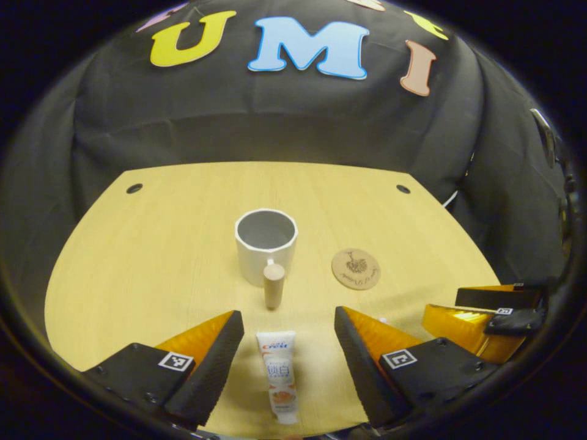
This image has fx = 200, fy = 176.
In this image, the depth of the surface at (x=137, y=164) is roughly 50.4 centimeters.
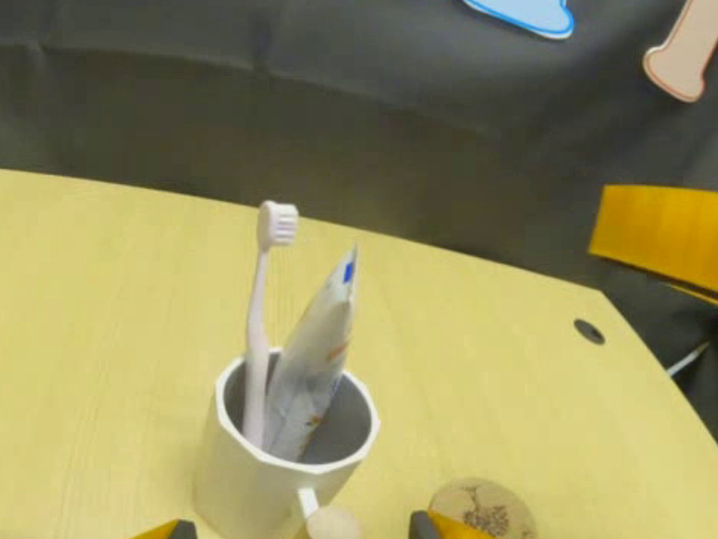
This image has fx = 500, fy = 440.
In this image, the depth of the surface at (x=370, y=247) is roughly 64.8 centimeters.
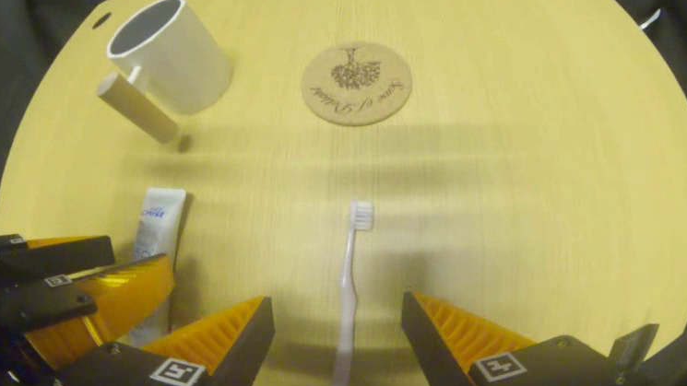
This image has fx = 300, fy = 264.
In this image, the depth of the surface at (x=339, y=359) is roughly 18.1 centimeters.
